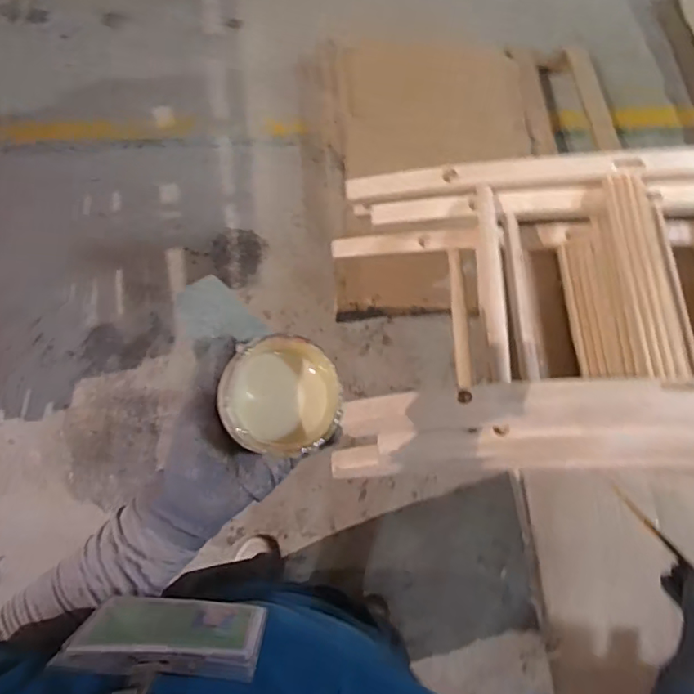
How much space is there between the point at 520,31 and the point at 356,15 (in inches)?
25.51

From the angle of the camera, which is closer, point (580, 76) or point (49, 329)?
point (49, 329)

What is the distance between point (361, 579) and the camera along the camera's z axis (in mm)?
1418

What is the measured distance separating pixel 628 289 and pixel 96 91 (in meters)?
1.956

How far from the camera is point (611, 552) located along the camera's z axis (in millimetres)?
728

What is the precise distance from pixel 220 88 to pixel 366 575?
5.659 ft

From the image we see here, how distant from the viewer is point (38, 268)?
1.613 m

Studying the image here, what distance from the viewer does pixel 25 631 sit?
0.369 meters

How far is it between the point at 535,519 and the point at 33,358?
1426 mm

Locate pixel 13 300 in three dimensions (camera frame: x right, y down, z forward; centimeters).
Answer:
(-99.8, -13.9, 157.2)

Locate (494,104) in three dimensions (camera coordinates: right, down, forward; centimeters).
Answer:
(48.7, -80.4, 176.8)

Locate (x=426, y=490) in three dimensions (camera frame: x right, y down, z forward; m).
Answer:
(0.217, 0.393, 1.467)

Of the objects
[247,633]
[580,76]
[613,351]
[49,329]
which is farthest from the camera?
[580,76]

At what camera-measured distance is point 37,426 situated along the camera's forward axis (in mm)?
1496

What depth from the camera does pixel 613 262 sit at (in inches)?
30.54

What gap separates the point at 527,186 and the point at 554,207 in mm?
51

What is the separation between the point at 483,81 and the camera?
1.789 meters

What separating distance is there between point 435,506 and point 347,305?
1.986 feet

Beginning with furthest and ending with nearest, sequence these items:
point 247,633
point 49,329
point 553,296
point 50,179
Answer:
point 50,179, point 49,329, point 553,296, point 247,633

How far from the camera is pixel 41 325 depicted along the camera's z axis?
1.559 metres

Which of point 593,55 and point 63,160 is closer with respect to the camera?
point 63,160

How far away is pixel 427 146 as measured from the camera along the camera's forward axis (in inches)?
67.84

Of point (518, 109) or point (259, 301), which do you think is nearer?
point (259, 301)
